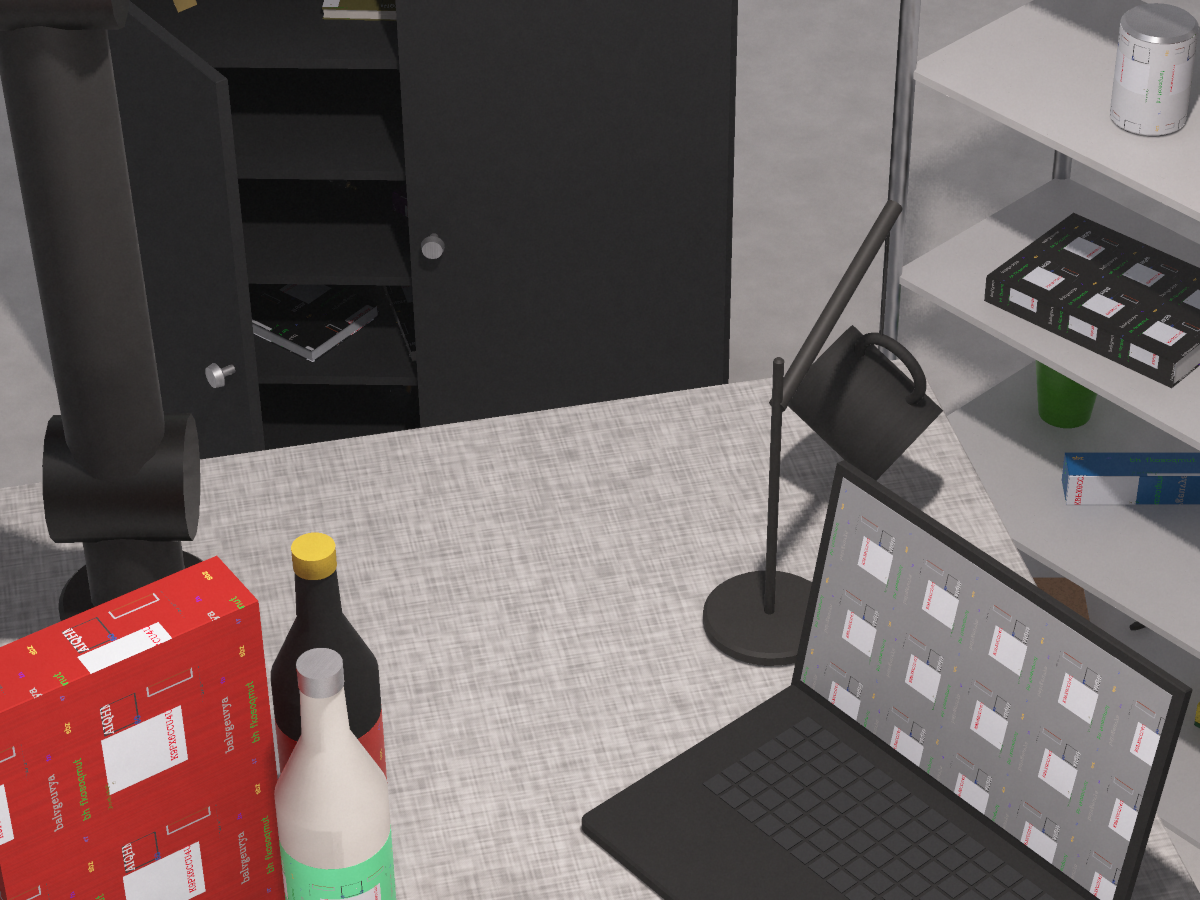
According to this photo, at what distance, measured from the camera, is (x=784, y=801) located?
216.2cm

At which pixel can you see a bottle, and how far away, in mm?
(332, 798), 1895 mm

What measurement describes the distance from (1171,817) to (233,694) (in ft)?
4.88

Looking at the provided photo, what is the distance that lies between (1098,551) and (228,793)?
1.36 meters

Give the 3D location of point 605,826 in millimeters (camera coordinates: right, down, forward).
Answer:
(4, 280, 2144)

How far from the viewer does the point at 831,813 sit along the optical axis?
2151 millimetres

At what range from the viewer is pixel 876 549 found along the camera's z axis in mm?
2152

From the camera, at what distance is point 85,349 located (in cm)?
210.8

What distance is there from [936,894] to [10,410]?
195.6cm

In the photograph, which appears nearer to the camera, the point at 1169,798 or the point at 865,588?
the point at 865,588

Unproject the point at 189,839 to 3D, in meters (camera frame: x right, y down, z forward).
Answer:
(-0.282, 0.268, 1.981)

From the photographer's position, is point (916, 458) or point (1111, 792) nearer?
point (1111, 792)

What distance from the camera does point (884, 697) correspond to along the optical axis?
218.7 centimetres

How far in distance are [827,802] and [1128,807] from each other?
242 millimetres

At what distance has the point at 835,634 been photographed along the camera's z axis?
221.1 centimetres

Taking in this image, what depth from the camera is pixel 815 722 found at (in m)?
2.23

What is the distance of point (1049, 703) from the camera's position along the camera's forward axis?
2058 mm

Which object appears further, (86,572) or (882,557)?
(86,572)
